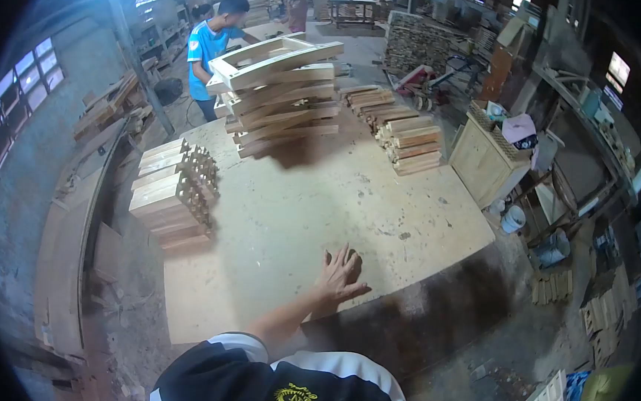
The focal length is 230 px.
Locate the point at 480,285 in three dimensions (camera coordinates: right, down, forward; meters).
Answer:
(1.144, 0.597, 1.258)

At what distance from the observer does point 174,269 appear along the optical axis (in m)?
0.672

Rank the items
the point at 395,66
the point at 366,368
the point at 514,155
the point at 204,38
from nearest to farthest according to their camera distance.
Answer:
the point at 366,368 → the point at 204,38 → the point at 514,155 → the point at 395,66

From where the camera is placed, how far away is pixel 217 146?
3.202 ft

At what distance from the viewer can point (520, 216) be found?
4.588 feet

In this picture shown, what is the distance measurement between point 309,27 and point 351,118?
4.444 m

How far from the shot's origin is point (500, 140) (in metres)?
1.197

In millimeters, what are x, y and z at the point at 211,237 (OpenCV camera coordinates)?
(-383, 129, 733)

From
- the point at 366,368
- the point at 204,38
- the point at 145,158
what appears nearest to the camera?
the point at 366,368

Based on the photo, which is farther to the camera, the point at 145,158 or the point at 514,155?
the point at 514,155

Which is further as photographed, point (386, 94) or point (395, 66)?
point (395, 66)

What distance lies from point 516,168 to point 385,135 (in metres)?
1.175

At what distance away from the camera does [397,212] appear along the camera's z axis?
2.518ft

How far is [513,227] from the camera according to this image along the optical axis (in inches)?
55.29

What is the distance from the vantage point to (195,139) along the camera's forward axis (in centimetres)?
105.2

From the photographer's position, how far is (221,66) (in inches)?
25.05

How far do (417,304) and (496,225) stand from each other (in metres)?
1.049

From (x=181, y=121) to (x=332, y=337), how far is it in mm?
2826

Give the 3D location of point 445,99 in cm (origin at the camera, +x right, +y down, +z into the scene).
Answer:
(164.4, -134.6, 248.8)

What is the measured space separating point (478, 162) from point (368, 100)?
46.53 inches

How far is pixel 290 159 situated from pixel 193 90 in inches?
42.40

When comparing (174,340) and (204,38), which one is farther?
(204,38)

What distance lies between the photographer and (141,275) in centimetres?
145.4
